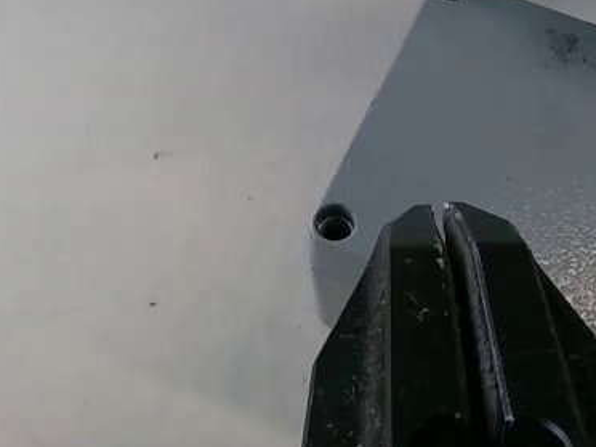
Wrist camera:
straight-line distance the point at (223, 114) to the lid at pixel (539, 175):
0.11m
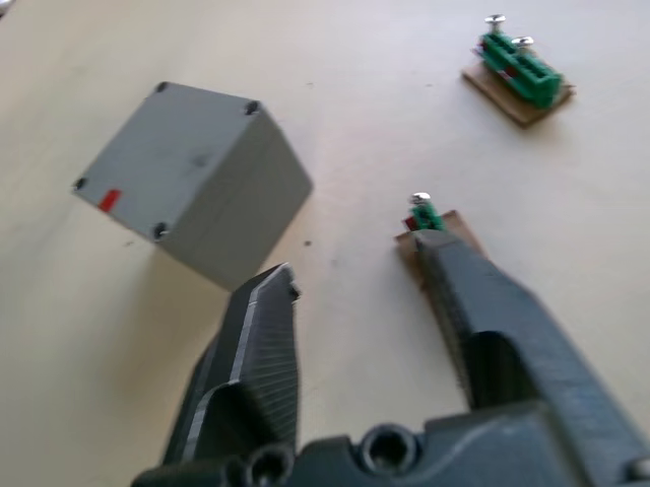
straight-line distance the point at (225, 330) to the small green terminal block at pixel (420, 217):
0.11m
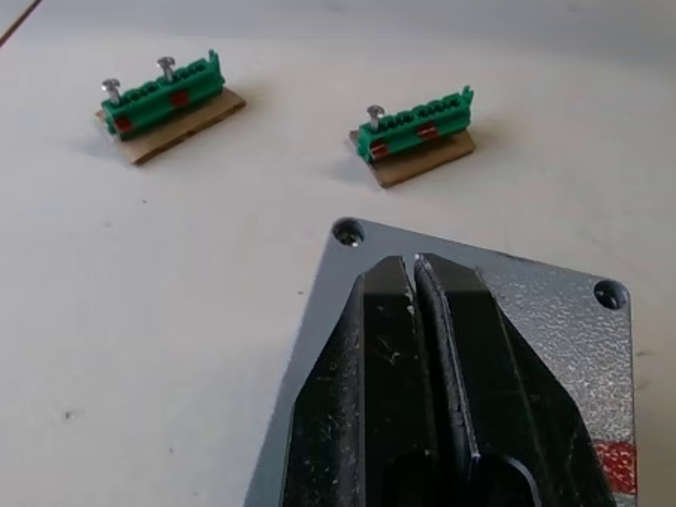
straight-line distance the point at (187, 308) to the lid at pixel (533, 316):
0.11m
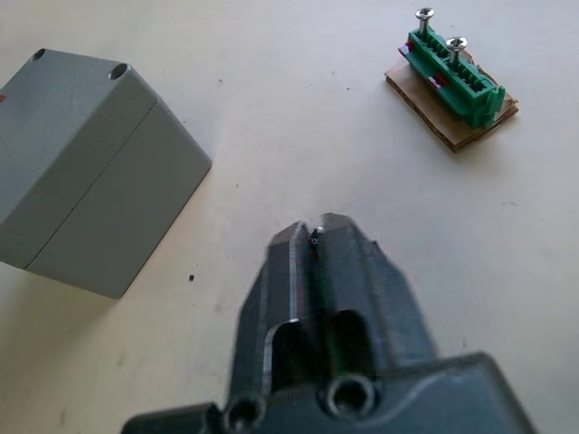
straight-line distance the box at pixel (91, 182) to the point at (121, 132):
0.02m
